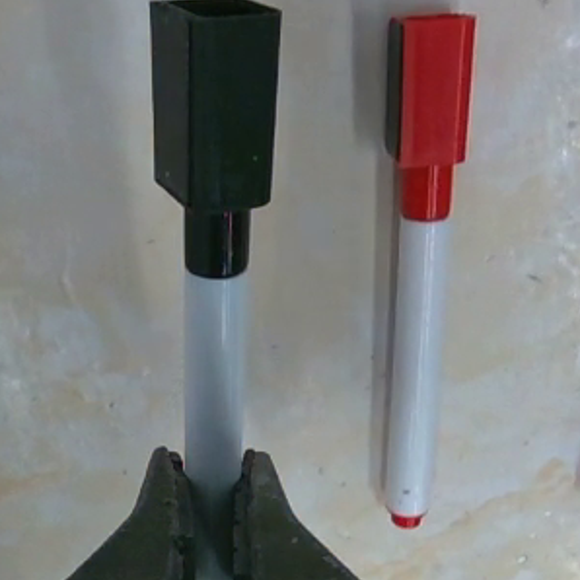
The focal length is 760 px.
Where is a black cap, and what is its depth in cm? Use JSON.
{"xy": [215, 43], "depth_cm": 8.9}
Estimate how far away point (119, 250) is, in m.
0.149
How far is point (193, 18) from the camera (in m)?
0.087
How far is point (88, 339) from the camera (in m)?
0.158
